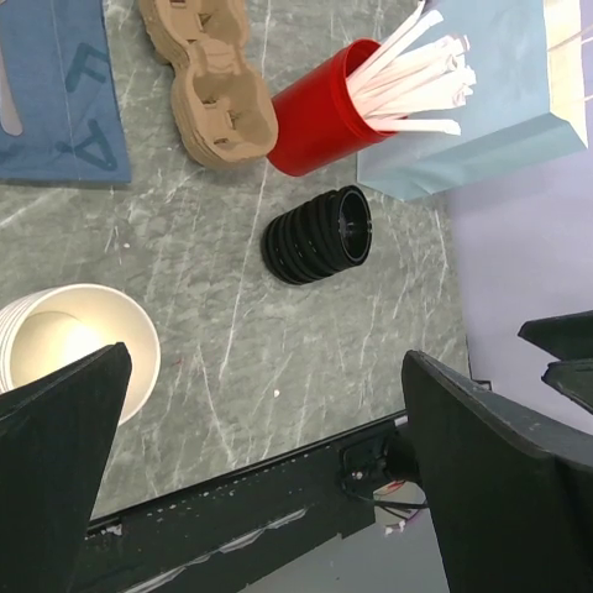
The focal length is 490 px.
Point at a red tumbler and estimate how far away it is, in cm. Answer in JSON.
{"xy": [321, 124], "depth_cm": 52.9}
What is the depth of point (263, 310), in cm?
58.3
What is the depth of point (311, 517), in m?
0.595
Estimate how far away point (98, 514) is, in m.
0.445
